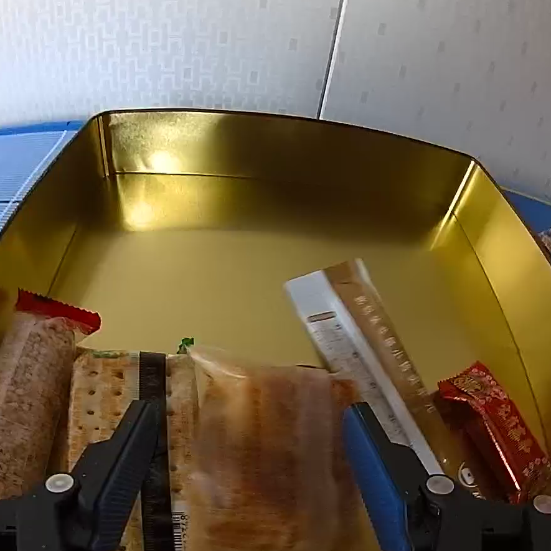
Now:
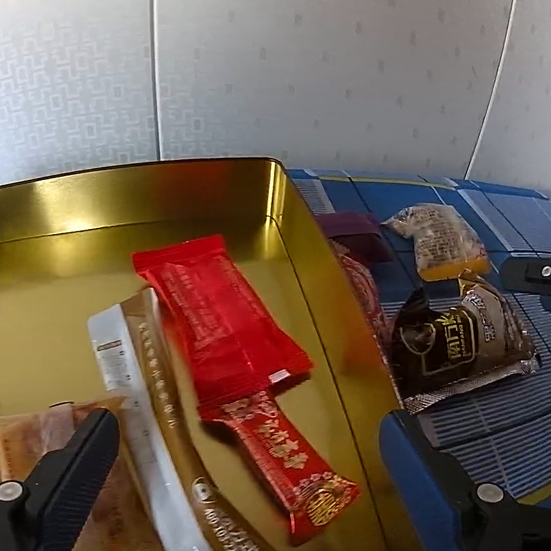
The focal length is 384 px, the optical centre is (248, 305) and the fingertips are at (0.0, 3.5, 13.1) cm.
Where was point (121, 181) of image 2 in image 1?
[310, 136]
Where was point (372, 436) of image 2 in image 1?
out of view
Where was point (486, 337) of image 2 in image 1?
out of view
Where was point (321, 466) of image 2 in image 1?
[539, 451]
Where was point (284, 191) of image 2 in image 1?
[474, 190]
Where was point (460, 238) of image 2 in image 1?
out of view
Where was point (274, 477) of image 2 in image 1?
[508, 459]
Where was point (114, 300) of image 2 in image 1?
[314, 265]
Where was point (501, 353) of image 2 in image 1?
out of view
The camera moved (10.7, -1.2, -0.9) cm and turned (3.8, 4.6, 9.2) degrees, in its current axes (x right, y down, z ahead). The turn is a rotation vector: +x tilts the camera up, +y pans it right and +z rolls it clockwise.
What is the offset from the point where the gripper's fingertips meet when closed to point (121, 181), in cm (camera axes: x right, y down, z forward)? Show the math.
In image 1: (310, 136)
Lens distortion: too large to triangulate
Depth by eye: about 25.8 cm
Right of the camera: about -9.3 cm
Down from the camera: about -9.1 cm
Offset = (right, down, depth) - fingertips = (-9.3, -9.1, 25.8) - (0.0, 3.5, 13.1) = (-9.3, -12.6, 12.7) cm
Between the fingers? no
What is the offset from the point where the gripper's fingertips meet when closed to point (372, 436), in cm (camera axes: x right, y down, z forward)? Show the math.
In image 1: out of view, so can't triangulate
Depth by eye: about 15.7 cm
Right of the camera: about 5.5 cm
Down from the camera: about 5.8 cm
Offset = (right, down, depth) - fingertips = (5.5, 5.8, 15.7) - (0.0, 3.5, 13.1) = (5.5, 2.3, 2.6) cm
Between the fingers? no
